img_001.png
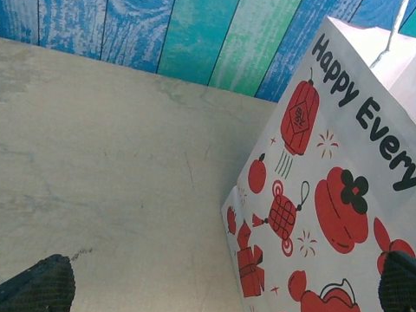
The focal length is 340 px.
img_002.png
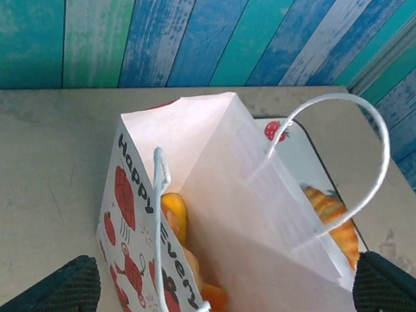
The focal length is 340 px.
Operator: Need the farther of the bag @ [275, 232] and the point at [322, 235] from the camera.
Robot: The bag @ [275, 232] is farther.
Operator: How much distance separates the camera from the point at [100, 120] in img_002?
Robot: Roughly 56.2 centimetres from the viewpoint.
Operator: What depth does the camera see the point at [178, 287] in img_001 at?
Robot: About 34.8 centimetres from the camera.
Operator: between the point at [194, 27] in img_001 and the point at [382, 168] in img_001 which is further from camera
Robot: the point at [194, 27] in img_001
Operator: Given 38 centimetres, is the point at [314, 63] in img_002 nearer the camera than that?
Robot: No.
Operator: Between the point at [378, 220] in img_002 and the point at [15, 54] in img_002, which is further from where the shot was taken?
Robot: The point at [378, 220] in img_002 is further.
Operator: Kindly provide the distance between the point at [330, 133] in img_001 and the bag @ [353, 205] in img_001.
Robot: That's roughly 5.4 centimetres.
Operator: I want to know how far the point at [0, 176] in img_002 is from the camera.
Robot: It's about 45.8 centimetres away.
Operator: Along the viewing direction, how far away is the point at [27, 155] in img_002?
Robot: It's 48.7 centimetres away.
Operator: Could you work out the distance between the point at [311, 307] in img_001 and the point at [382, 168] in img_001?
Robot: It comes to 12.0 centimetres.
